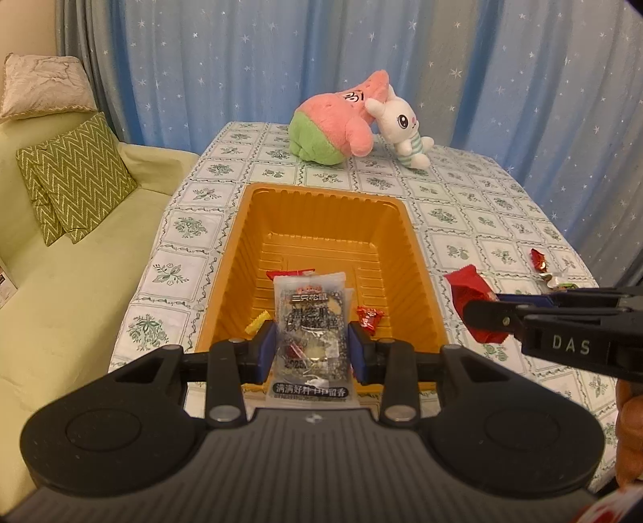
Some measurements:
I'd like to know the distance between the spot at pixel 235,290 and the spot at pixel 230,353. Answer in m.
Answer: Around 0.20 meters
At what distance from the camera does the spot at pixel 554,345 appear? Answer in m.
Answer: Around 0.10 meters
Which is closest to the camera between the spot at pixel 252,12 and the spot at pixel 235,290?
Answer: The spot at pixel 235,290
Compare the depth of the spot at pixel 230,353 and the spot at pixel 140,261. Which is farther?
Answer: The spot at pixel 140,261
Range to the spot at pixel 516,228? Answer in m.
Answer: Around 0.50 meters
